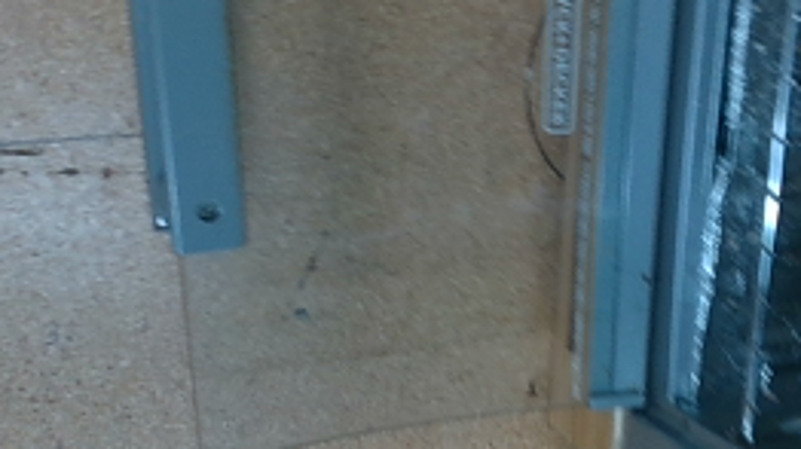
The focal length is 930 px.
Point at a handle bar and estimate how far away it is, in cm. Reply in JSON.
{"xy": [184, 87], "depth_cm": 29.0}
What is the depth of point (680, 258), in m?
0.350
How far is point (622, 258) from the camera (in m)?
0.359
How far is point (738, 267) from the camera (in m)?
0.346
